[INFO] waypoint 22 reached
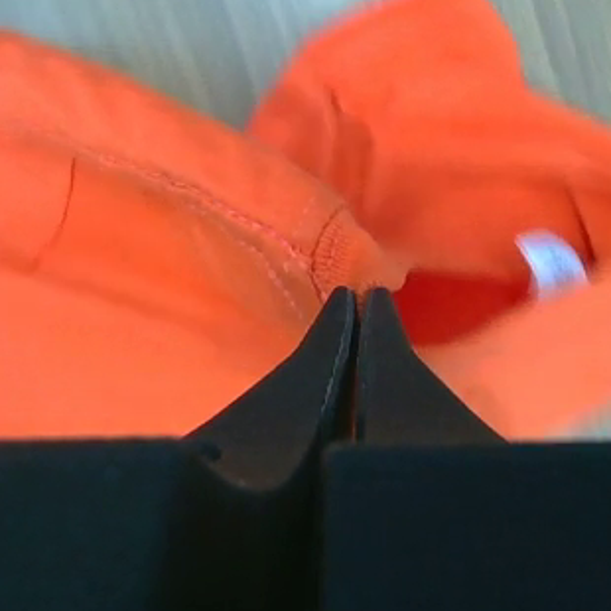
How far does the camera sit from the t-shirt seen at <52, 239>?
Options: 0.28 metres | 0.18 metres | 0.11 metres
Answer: 0.28 metres
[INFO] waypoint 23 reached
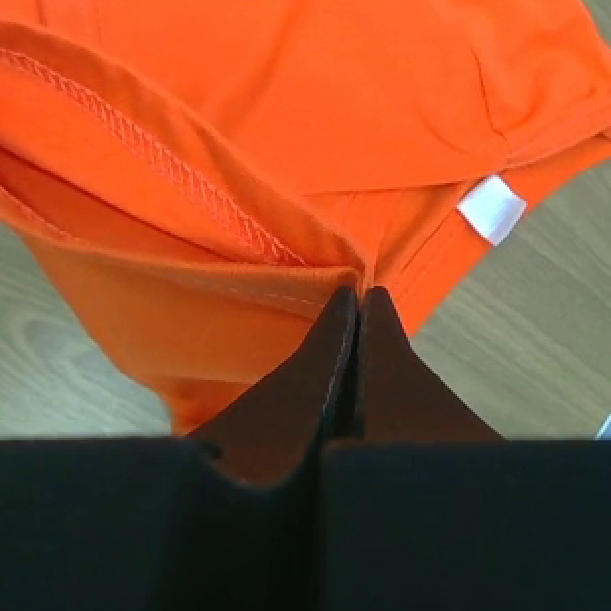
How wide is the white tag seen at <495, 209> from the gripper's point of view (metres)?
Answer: 0.03 metres.
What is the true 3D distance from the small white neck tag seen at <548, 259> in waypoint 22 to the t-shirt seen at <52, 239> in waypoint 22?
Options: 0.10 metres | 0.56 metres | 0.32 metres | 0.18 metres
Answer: 0.18 metres
